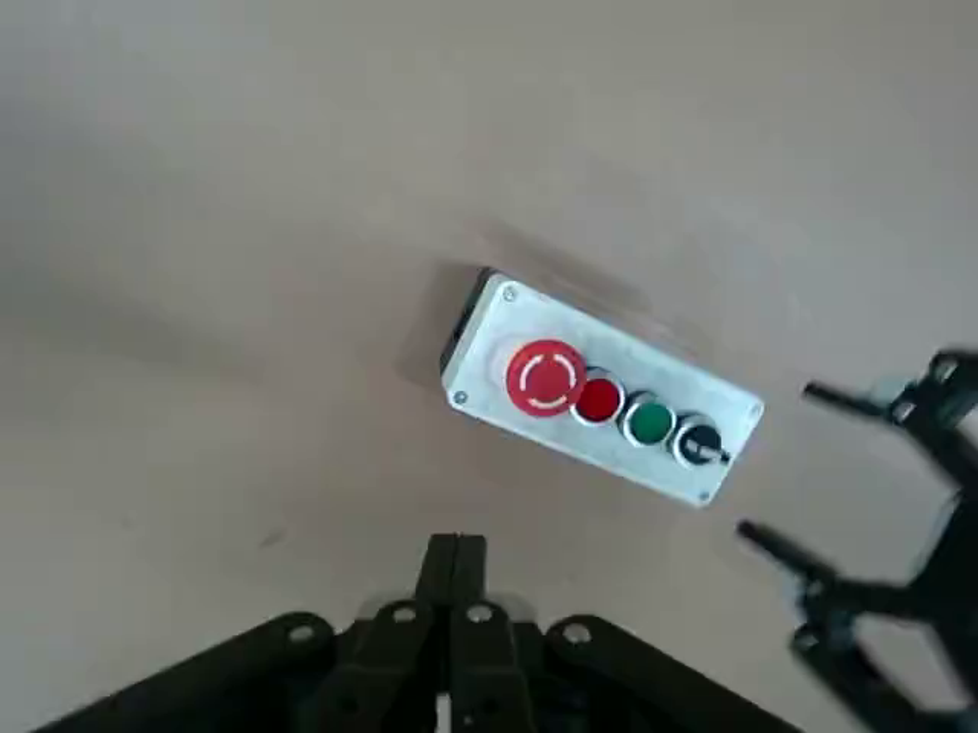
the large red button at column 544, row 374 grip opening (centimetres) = 3.8
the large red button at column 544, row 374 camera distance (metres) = 0.284
